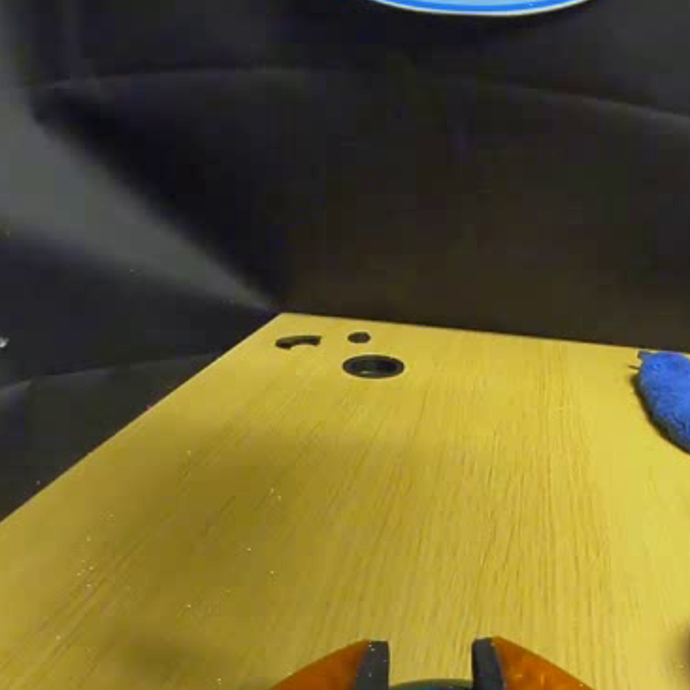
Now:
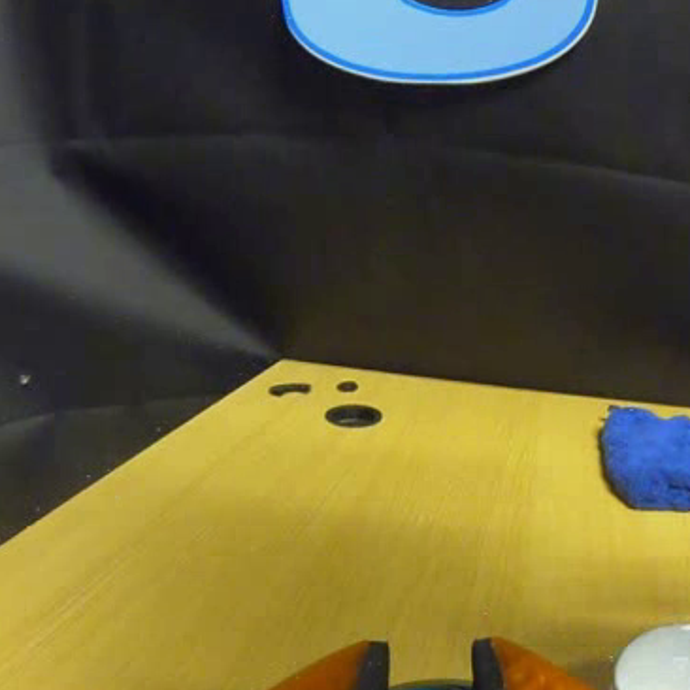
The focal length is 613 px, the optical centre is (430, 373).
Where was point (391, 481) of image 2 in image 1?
[425, 432]
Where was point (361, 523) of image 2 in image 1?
[412, 478]
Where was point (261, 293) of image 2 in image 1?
[261, 241]
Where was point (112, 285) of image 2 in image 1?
[98, 236]
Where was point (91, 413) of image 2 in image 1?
[75, 378]
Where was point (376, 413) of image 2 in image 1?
[396, 364]
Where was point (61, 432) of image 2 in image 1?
[42, 400]
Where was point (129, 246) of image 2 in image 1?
[118, 192]
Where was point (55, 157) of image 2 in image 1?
[38, 100]
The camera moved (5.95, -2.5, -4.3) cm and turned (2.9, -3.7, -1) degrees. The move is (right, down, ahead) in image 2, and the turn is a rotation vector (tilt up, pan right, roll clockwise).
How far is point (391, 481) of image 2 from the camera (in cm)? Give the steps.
In image 1: (425, 432)
Lens distortion: too large to triangulate
Depth by eye: about 47.7 cm
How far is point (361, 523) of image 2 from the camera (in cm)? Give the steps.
In image 1: (412, 478)
Lens distortion: too large to triangulate
Depth by eye: about 41.1 cm
